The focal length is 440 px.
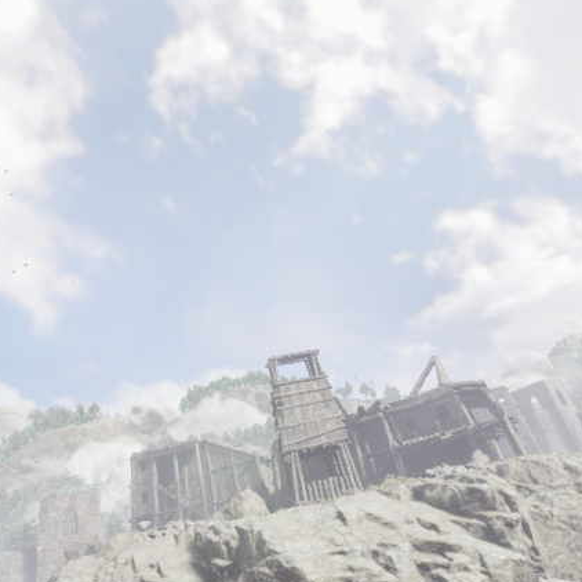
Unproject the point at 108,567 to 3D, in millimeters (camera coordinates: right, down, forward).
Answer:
(-6707, 10214, 16075)

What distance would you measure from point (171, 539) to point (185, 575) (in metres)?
2.20

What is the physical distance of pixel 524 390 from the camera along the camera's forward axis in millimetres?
75027

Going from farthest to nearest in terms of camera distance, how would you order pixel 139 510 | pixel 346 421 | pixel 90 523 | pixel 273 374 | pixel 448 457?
pixel 90 523, pixel 139 510, pixel 346 421, pixel 448 457, pixel 273 374

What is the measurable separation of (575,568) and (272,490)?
30.4 m

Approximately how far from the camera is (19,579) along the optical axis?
150 feet

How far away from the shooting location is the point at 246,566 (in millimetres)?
14612

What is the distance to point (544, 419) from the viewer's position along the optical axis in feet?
227

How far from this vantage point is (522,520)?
56.7 ft

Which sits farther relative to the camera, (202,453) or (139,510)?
(202,453)

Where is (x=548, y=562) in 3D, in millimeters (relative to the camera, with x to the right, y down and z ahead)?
(9742, 10435, 17319)

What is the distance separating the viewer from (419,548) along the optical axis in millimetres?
15376

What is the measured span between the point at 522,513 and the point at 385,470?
14187 mm

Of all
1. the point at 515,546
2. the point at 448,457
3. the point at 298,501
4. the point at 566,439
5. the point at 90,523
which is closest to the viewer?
the point at 515,546

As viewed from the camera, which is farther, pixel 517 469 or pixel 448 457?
pixel 448 457

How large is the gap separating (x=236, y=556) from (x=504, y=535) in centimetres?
988

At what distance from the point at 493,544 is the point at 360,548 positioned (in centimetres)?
553

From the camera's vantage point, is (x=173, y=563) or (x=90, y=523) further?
(x=90, y=523)

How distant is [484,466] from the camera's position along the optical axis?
2106 cm

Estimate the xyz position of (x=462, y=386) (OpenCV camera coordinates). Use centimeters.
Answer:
(1173, 681, 3088)

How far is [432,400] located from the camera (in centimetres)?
3130

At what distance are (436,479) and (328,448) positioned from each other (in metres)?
8.51

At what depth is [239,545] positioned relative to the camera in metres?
15.4
